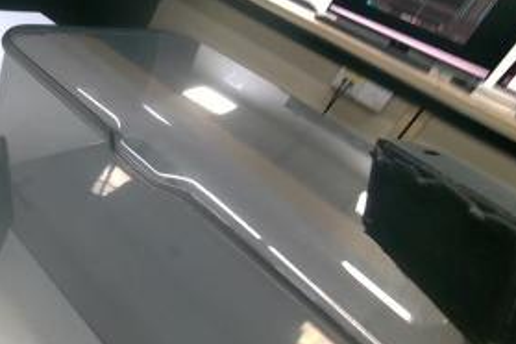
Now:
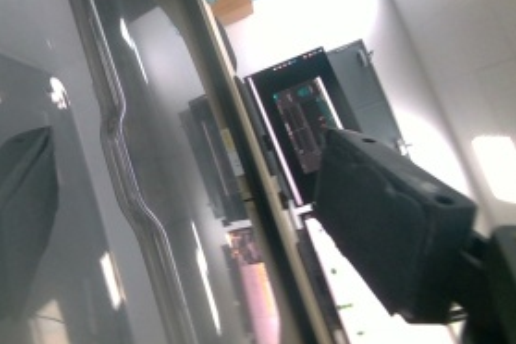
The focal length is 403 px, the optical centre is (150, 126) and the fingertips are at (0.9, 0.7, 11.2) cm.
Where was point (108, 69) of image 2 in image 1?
[93, 108]
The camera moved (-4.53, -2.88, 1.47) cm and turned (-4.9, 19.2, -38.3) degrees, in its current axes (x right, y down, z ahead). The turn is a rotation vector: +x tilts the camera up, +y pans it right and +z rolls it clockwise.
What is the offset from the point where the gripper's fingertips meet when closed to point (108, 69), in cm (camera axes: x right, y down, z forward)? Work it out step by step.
In image 1: (93, 108)
Lens distortion: small
With the camera's turn undone = (93, 108) rotated by (4.9, -19.2, 38.3) degrees = (-9, -10)
Parallax in x = -9 - 108 = -117 px
Pixels from centre = -9 - 150 = -159 px
Depth = (focal length * move right - pixels from centre * move ahead) / parallax = (403 * (-4.53) - (-159) * 1.47) / (-117) = (-1825.59 - (-233.73)) / (-117) = -1591.86 / (-117) = 13.6 cm
Right of the camera = (x - centre x) * depth / focal length = (108 - 150) * 13.6 / 403 = -1.4 cm
Down from the camera = (y - centre y) * depth / focal length = (69 - 126) * 13.6 / 403 = -1.9 cm
From the fingertips = (right, down, depth) - fingertips = (-1.4, -1.9, 13.6) - (0.9, 0.7, 11.2) = (-2.3, -2.6, 2.4) cm
If I closed now, would that point be between the fingertips? no
